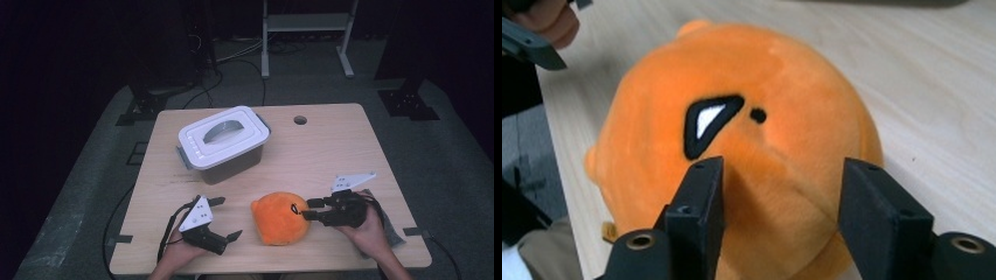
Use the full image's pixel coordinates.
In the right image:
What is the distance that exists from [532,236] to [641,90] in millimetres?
292

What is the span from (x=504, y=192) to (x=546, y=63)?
0.344 metres

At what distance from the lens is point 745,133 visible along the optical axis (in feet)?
0.381

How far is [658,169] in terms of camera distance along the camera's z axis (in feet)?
0.409

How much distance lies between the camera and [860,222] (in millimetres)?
87

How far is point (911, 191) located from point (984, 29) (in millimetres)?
147

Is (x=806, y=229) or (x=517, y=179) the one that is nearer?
(x=806, y=229)

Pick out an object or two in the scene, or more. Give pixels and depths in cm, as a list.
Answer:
- orange plush toy (746, 150): 11.2 cm

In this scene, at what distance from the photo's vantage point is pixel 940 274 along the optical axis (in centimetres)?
6.3

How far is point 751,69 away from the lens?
135 millimetres

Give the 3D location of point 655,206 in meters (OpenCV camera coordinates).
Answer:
(-0.034, 0.025, 0.125)

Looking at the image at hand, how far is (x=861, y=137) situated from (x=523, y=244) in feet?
1.180

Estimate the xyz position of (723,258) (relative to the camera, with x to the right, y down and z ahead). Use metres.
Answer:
(-0.009, 0.040, 0.114)

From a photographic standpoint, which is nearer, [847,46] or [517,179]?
[847,46]

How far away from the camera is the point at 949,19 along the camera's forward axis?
0.264m

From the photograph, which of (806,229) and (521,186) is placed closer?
(806,229)

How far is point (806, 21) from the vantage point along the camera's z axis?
31.2 cm

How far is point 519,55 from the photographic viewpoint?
7.97 inches
